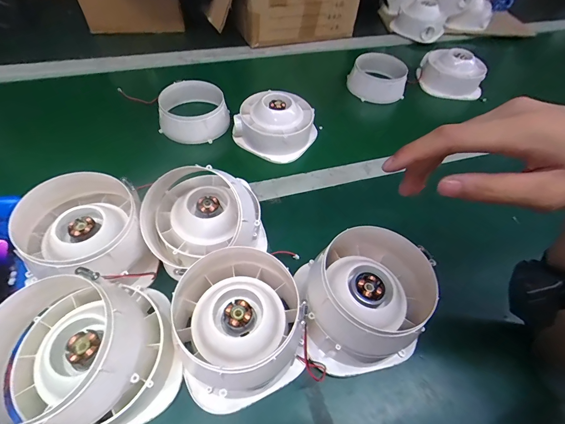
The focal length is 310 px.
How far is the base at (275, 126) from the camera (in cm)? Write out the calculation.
Opposite edges: (232, 131), (317, 131)
Physical span ≈ 15.4 cm
Span in pixels = 317 − 232 = 85 px
Depth = focal length × physical span ÷ span in pixels = 310 × 15.4 ÷ 85 = 56.2 cm
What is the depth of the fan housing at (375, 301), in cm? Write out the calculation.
Opposite edges: (366, 225), (366, 373)
Physical span ≈ 16.2 cm
Span in pixels = 373 − 225 = 148 px
Depth = focal length × physical span ÷ span in pixels = 310 × 16.2 ÷ 148 = 33.9 cm
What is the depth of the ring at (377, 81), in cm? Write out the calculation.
Opposite edges: (347, 78), (407, 78)
Physical span ≈ 13.7 cm
Span in pixels = 407 − 347 = 60 px
Depth = focal length × physical span ÷ span in pixels = 310 × 13.7 ÷ 60 = 70.8 cm
